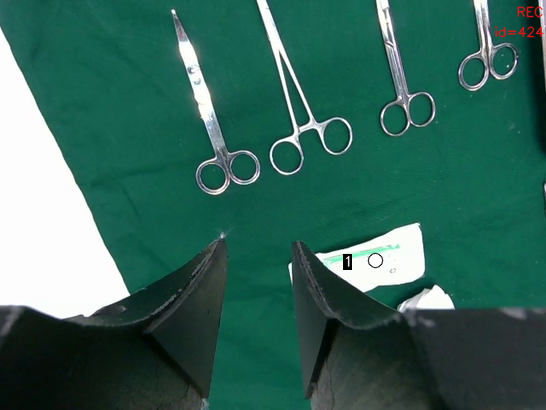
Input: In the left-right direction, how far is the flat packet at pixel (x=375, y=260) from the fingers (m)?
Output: right 0.101
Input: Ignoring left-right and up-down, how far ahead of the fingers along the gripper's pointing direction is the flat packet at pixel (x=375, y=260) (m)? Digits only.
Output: 0.080
